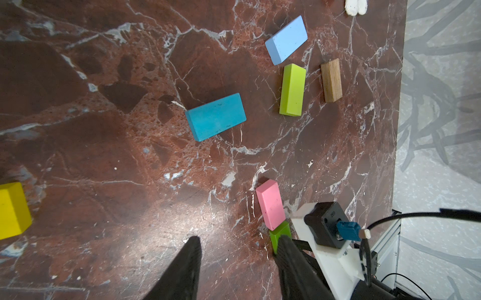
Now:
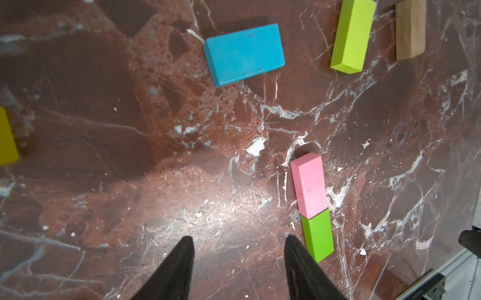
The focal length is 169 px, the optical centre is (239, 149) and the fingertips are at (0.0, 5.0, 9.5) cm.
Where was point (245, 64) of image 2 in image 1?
[217, 124]
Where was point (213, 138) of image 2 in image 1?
[195, 178]
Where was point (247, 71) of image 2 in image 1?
[219, 128]
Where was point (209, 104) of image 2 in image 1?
[191, 153]
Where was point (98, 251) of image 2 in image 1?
[101, 288]
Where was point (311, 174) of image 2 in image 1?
[271, 195]
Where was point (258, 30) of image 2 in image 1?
[226, 99]
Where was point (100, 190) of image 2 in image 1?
[103, 235]
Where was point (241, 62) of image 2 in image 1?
[215, 123]
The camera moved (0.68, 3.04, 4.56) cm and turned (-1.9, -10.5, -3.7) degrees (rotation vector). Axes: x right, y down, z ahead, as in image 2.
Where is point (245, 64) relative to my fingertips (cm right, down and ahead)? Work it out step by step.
In image 1: (217, 124)
Lens distortion: small
Corrected for the turn = (217, 124) rotated by (1.9, 10.5, 3.7) degrees = (250, 118)
Parallax in y = 118 - 64 = 54 px
Pixels from centre = 118 - 149 = -31 px
Depth = (focal length * move down - pixels from centre * move ahead) / parallax = (169 * 3.04 - (-31) * 4.56) / 54 = (513.76 - (-141.36)) / 54 = 655.12 / 54 = 12.1 cm
Right of the camera ~ 0.4 cm
Down from the camera ~ -5.7 cm
From the fingertips = (right, down, depth) - fingertips = (0.4, -5.7, 12.1) - (0.0, 5.0, 9.5) = (0.4, -10.7, 2.6) cm
Between the fingers? no
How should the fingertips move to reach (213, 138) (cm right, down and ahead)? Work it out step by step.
In image 1: (195, 178)
Lens distortion: small, but non-square pixels can throw off triangulation
Depth ~ 14.4 cm
Right of the camera = (x - centre x) * depth / focal length = (213 - 239) * 14.4 / 169 = -2.2 cm
Down from the camera = (y - centre y) * depth / focal length = (138 - 149) * 14.4 / 169 = -0.9 cm
From the fingertips = (right, down, depth) - fingertips = (-2.2, -0.9, 14.4) - (0.0, 5.0, 9.5) = (-2.2, -5.9, 4.9) cm
Between the fingers? no
